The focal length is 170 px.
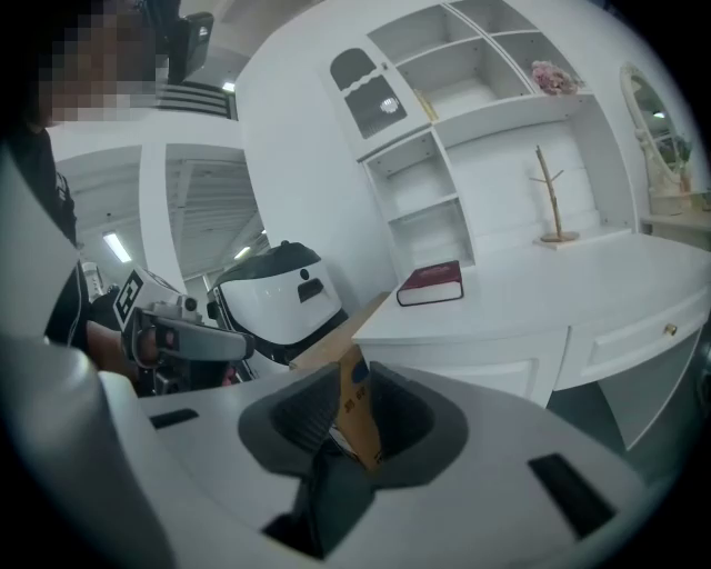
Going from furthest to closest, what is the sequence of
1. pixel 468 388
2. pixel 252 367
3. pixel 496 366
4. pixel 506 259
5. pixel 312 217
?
pixel 312 217 → pixel 252 367 → pixel 506 259 → pixel 496 366 → pixel 468 388

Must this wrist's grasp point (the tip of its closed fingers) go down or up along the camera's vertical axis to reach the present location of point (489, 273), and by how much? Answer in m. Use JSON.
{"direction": "up", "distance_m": 0.079}

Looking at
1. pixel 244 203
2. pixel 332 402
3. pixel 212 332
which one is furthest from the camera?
pixel 244 203

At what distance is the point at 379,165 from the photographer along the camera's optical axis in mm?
597

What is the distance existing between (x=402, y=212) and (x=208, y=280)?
6.104 m

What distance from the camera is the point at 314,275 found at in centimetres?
81.3

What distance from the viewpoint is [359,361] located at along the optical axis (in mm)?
479

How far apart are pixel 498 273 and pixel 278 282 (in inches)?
29.65

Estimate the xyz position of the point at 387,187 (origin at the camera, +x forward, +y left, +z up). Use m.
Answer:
(0.696, -0.143, 0.436)

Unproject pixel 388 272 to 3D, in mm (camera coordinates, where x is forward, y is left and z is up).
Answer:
(893, -176, 55)

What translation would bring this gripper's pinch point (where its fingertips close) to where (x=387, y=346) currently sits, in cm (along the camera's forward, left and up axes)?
(20.6, -6.8, -7.0)

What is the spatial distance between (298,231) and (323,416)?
1.242 metres

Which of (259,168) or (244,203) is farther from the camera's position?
(244,203)

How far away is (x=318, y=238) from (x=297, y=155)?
61.6cm

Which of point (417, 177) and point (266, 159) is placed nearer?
point (417, 177)

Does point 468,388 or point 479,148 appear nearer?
point 468,388

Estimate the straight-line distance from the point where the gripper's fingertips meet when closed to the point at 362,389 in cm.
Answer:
46.8

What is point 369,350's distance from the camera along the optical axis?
341 mm

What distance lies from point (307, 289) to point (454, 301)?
1.975 feet

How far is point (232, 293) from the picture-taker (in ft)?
2.010

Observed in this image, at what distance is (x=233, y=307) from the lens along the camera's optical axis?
625mm

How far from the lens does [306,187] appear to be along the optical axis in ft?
3.304

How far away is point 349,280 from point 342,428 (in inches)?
30.86

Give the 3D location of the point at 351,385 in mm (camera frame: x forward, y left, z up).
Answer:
(451, 12, -301)

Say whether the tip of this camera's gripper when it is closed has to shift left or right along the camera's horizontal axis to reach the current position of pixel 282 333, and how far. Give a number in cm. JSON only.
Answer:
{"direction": "left", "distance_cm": 28.3}

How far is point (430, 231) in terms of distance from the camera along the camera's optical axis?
28.53 inches

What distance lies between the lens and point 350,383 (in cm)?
44.9
